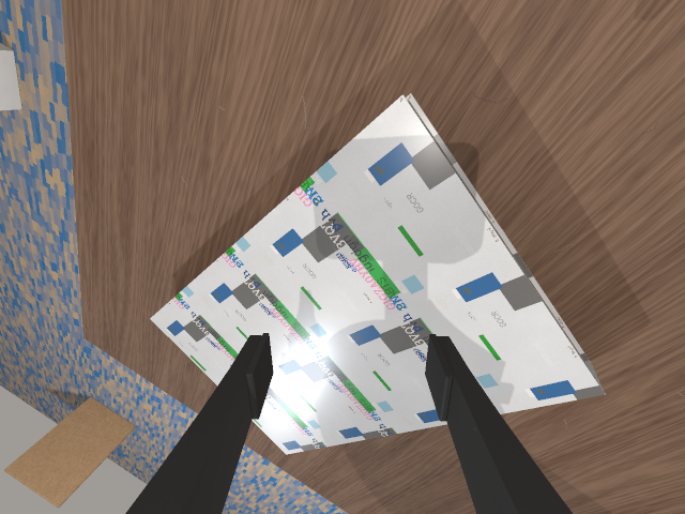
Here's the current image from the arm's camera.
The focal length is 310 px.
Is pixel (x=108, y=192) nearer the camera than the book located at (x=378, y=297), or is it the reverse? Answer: the book located at (x=378, y=297)
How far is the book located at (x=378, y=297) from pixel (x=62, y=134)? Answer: 187.6 cm
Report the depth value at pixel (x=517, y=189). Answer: 13.1 cm
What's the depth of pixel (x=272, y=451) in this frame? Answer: 30.9 cm
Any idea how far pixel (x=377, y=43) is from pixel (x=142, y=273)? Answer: 22.8 cm
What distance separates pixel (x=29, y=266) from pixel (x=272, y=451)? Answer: 265.0 cm
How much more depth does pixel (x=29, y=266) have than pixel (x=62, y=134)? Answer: 64.9 cm
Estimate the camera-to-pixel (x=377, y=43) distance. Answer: 12.3 cm
